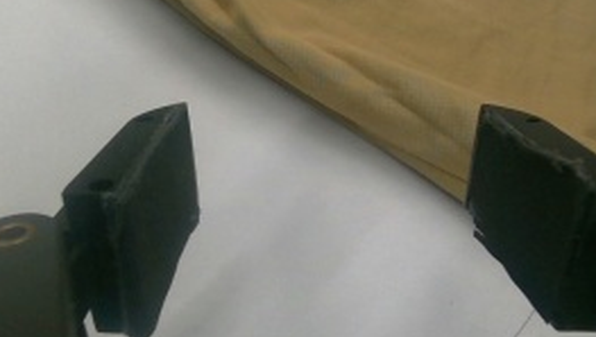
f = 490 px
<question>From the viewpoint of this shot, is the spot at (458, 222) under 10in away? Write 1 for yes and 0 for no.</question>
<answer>1</answer>
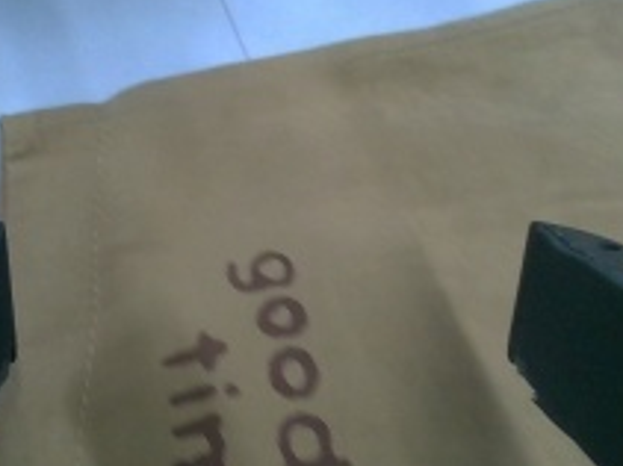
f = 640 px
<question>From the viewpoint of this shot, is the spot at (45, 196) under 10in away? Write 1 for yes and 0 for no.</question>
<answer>1</answer>
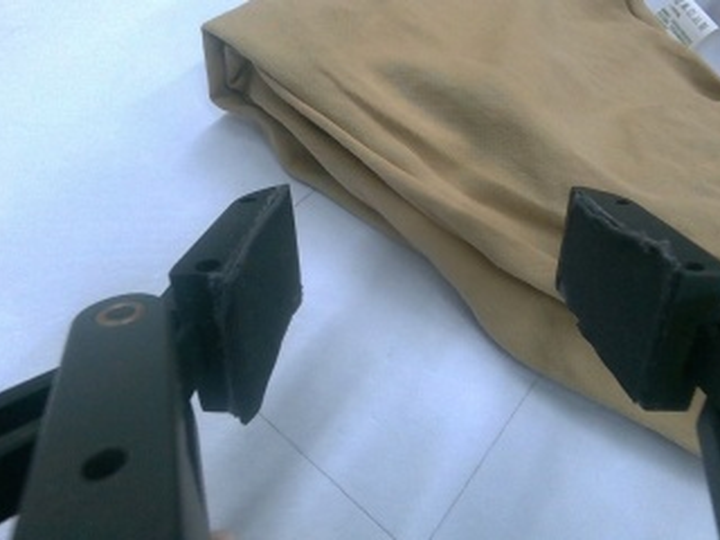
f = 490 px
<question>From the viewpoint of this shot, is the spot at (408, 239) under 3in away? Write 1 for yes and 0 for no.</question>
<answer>0</answer>
